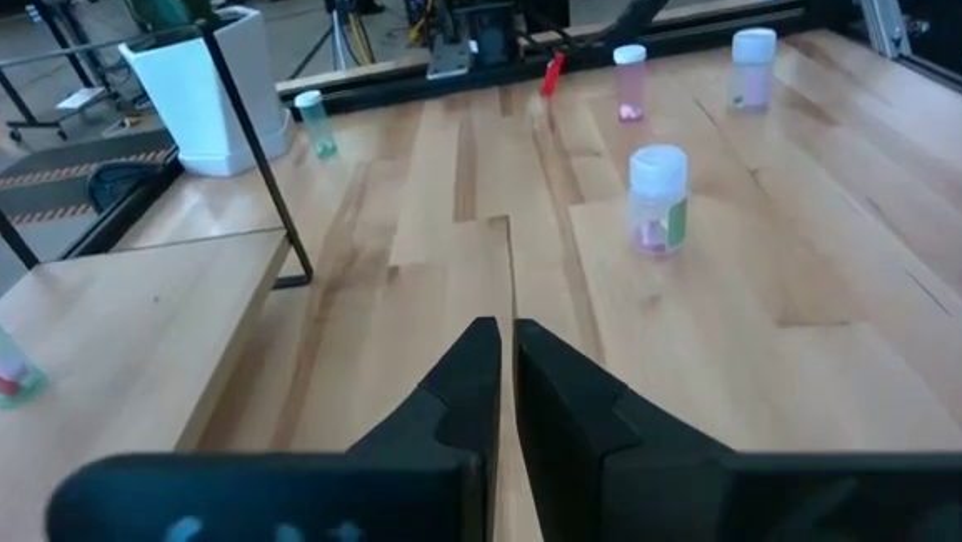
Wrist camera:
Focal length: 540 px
(1) After a horizontal flip (left swapped with right), which half of the image would the white cap @ (754, 40) be in, left or right?
Solution: left
(2) Were the photo reflected across its horizontal midline, where would the small bottle @ (657, 160) end up, right or left?
Solution: right
